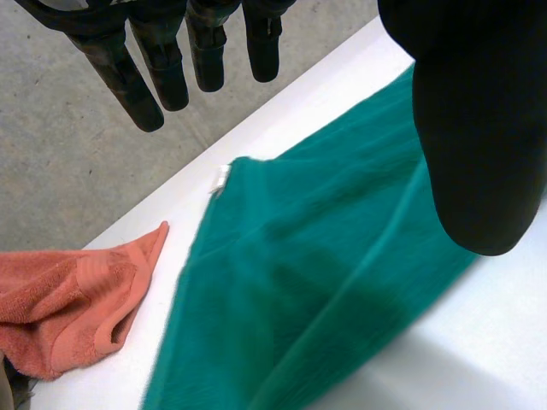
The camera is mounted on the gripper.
The spot at (132, 249) is at a depth of 41.4 centimeters.
The spot at (201, 317) has a depth from the camera of 22.0 centimeters.
The distance from the camera to the spot at (509, 309) comes out to 14.6 centimeters.
Comparing the spot at (527, 374) with the spot at (438, 349), the object at greater depth is the spot at (438, 349).
The spot at (150, 317) and the spot at (527, 374) are 28.0 centimeters apart.
From the lens, the spot at (150, 317) is about 30.7 centimeters away.
